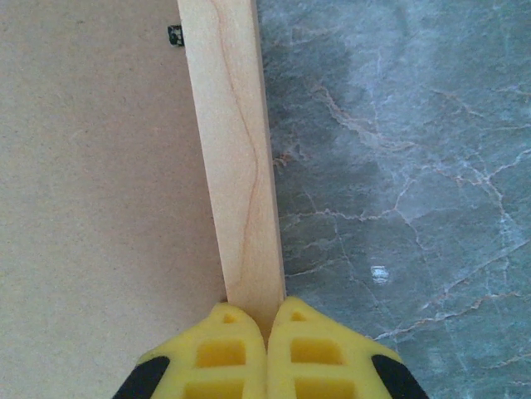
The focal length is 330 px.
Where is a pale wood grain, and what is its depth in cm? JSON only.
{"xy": [221, 37], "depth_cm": 7.1}
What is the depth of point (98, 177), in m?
0.095
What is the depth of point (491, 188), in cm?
8.9
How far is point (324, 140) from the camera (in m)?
0.087
